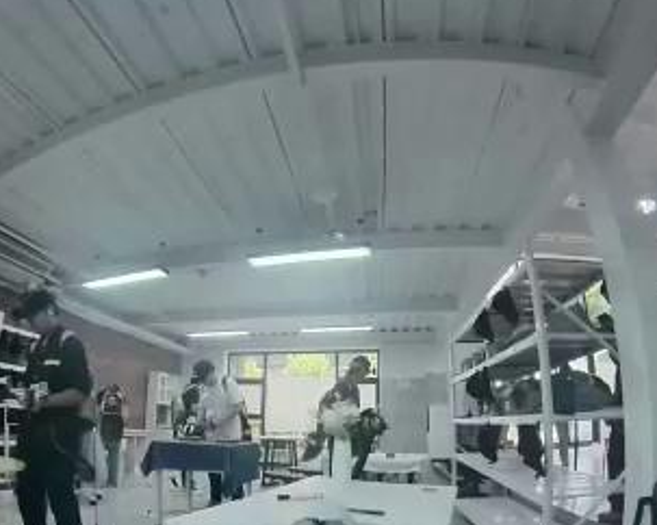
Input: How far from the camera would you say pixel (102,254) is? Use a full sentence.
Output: The distance between the lens and pixel (102,254) is 3.591 metres.
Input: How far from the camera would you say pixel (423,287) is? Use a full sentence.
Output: The distance between the lens and pixel (423,287) is 4.688 metres.
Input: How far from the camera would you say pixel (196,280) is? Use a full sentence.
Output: The distance between the lens and pixel (196,280) is 4.324 metres.
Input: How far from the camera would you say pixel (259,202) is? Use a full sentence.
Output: The distance between the lens and pixel (259,202) is 3.015 metres.
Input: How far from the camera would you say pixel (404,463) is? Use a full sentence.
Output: The distance between the lens and pixel (404,463) is 2.429 metres.
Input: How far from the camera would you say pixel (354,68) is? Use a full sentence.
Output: The distance between the lens and pixel (354,68) is 1.710 metres.
